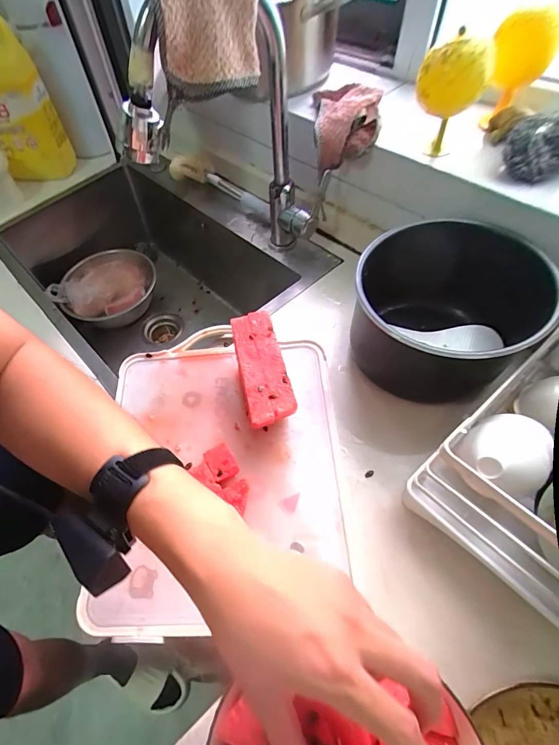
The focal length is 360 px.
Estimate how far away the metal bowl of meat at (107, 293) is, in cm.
93.3
